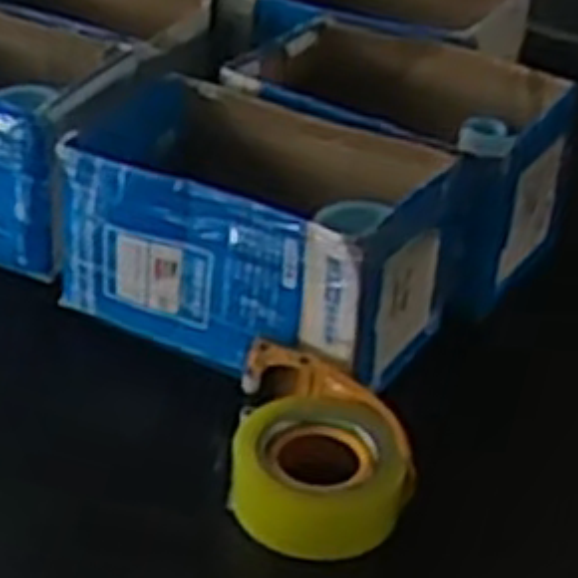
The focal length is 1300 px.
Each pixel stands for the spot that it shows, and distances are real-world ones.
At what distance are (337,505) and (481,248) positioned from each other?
31.8 cm

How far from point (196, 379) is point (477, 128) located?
0.361 meters

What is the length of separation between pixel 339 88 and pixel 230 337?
1.176ft

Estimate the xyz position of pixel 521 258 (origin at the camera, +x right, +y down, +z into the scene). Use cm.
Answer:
(20.3, -2.6, 116.9)

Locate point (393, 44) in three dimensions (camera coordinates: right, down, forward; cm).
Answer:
(9.5, -22.5, 123.4)

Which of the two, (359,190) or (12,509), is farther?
(359,190)

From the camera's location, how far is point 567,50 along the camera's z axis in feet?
5.313

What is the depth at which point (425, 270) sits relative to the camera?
3.325 ft

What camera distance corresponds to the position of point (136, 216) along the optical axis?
0.993 metres

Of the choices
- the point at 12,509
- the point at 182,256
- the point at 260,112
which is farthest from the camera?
the point at 260,112

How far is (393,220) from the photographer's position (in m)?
0.980

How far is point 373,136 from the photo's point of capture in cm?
107.0

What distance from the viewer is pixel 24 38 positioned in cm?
122.7

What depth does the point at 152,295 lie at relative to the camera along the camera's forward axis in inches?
40.14

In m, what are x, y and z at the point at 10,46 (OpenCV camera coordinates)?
(-0.271, -0.236, 1.265)

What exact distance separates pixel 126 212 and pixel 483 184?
0.285m

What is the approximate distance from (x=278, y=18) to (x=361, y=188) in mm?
279

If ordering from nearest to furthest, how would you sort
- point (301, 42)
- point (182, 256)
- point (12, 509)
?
point (12, 509), point (182, 256), point (301, 42)

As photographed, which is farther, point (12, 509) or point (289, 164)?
point (289, 164)

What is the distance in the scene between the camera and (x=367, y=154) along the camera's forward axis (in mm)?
1089

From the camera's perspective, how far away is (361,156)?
1094mm

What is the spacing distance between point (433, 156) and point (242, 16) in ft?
1.180

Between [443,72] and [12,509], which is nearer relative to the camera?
[12,509]
